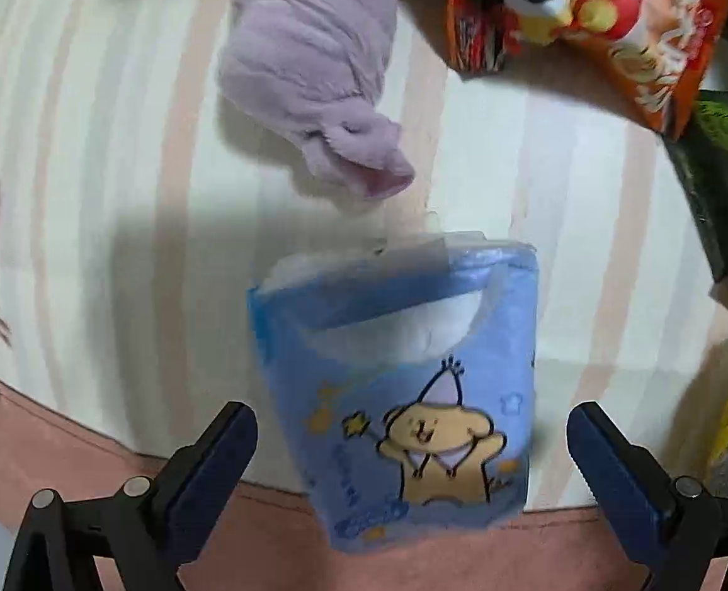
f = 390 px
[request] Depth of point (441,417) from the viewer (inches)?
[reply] Roughly 3.6 in.
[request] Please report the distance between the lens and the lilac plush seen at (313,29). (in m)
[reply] It's 0.073 m away.
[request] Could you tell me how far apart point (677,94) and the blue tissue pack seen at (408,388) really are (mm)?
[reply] 124 mm
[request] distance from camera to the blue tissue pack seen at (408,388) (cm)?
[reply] The depth is 9.1 cm.
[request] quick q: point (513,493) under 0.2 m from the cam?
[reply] Yes
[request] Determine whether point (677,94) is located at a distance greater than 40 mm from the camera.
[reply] Yes
